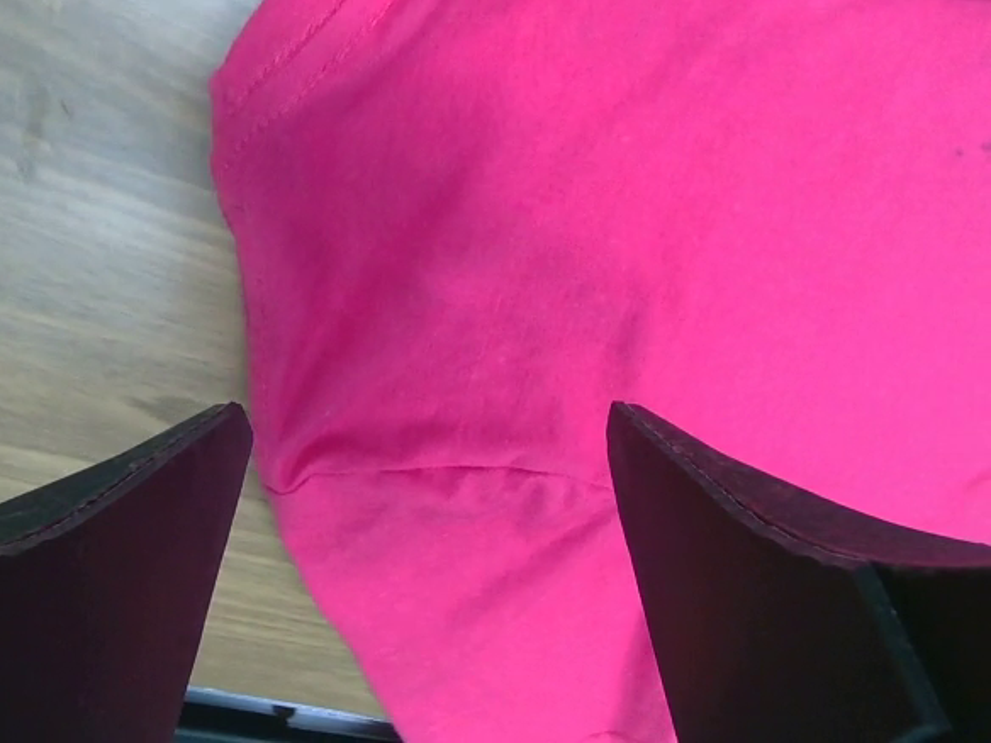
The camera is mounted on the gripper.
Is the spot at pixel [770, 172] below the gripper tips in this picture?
No.
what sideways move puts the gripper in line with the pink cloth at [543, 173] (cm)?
Right 3.1 cm.
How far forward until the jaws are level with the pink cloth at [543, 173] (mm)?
About 70 mm.
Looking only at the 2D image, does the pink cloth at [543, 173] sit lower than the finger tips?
No.
